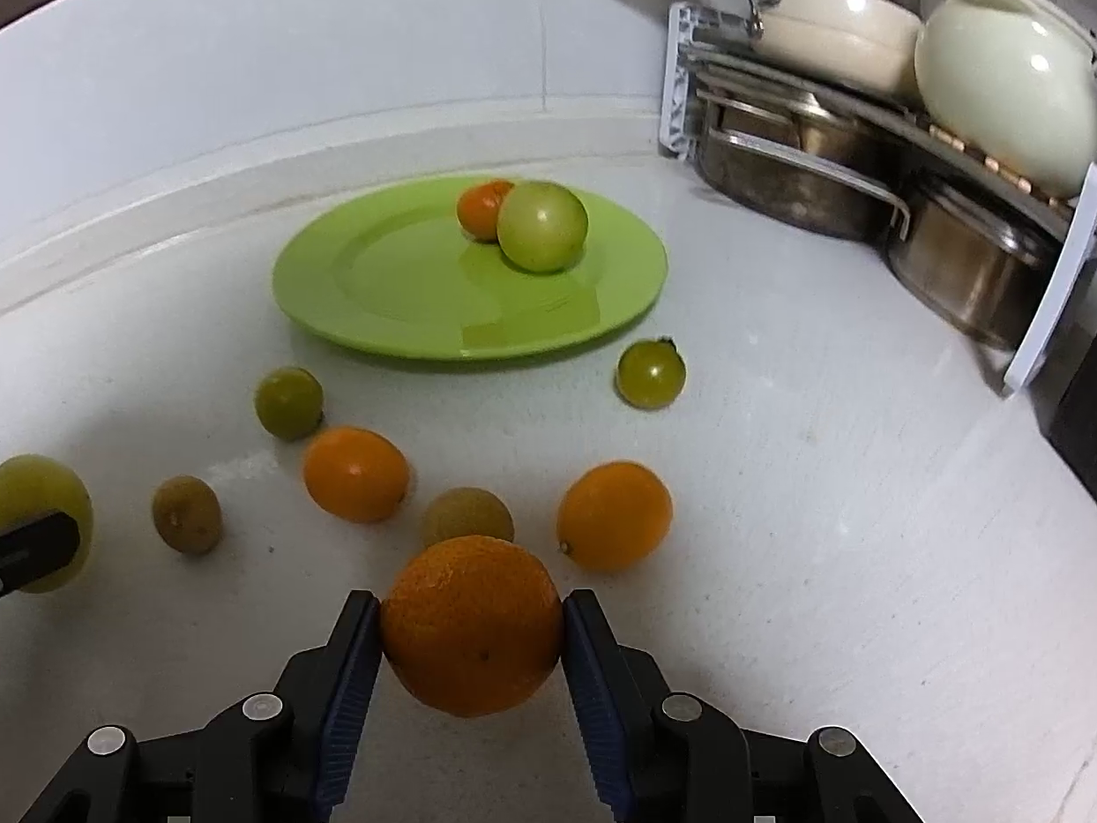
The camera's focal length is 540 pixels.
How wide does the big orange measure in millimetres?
Approximately 37 mm.
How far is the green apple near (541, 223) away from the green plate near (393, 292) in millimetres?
Approximately 86 mm.
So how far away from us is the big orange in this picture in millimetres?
Approximately 102 mm.
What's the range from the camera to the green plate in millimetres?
Approximately 282 mm.
